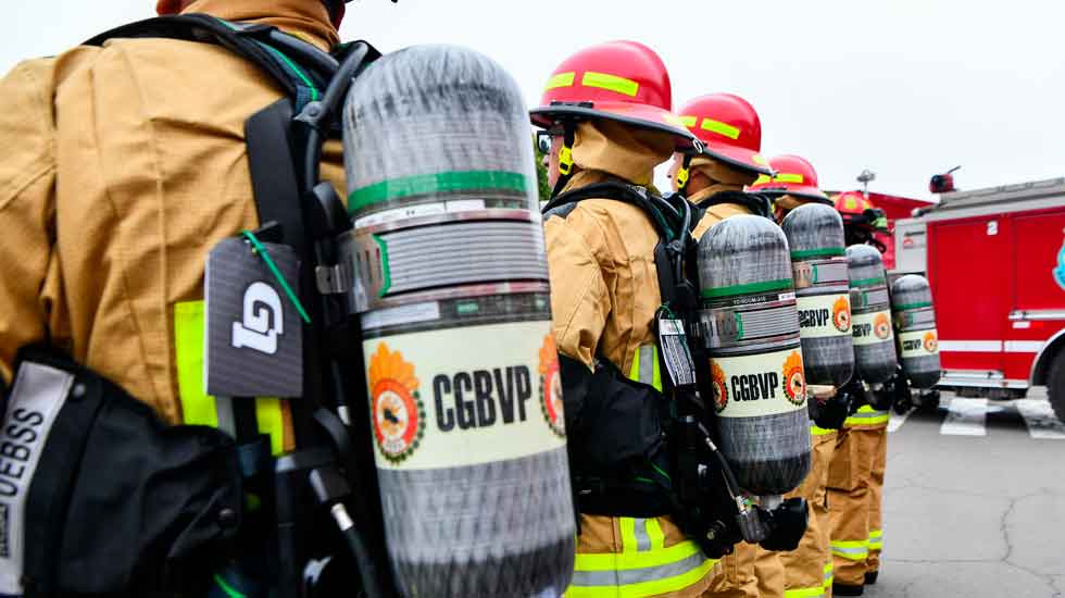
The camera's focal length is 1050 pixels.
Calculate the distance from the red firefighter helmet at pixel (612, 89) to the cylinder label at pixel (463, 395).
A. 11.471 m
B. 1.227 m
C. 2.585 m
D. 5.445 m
B.
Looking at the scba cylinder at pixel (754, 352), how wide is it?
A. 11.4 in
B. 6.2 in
B.
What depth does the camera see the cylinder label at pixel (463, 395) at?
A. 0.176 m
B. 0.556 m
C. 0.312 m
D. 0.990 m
D.
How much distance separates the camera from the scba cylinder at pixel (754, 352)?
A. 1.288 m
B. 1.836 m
B.
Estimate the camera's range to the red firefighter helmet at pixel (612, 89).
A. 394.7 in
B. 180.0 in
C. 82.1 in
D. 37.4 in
C.
